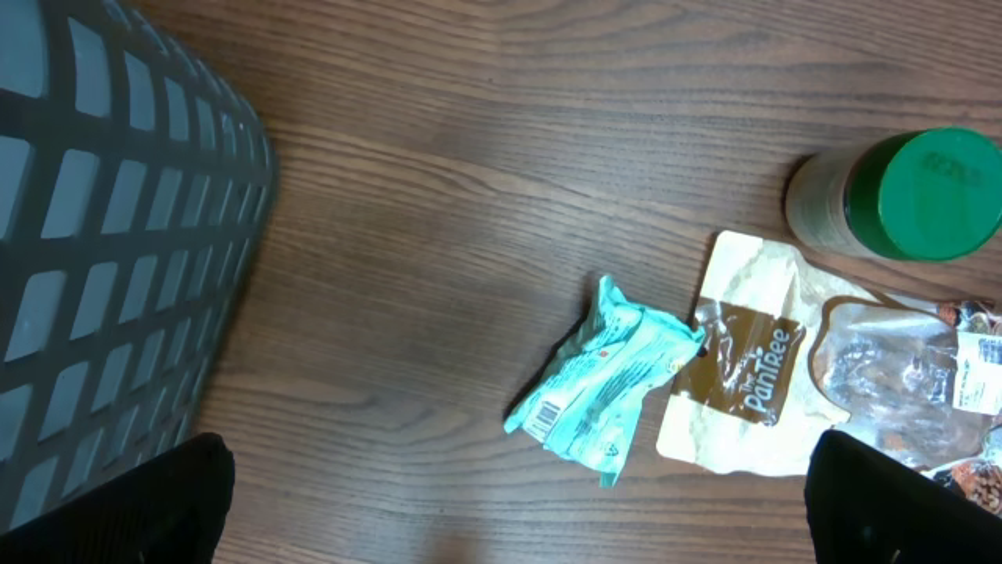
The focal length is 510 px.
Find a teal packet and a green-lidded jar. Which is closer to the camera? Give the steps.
Teal packet: pixel (631, 347), depth ≈ 30.7 cm
Green-lidded jar: pixel (893, 198), depth ≈ 24.7 cm
Compare the depths: 24.7 < 30.7
Answer: green-lidded jar
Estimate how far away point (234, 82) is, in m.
0.316
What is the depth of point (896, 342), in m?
0.319
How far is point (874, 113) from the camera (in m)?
0.322
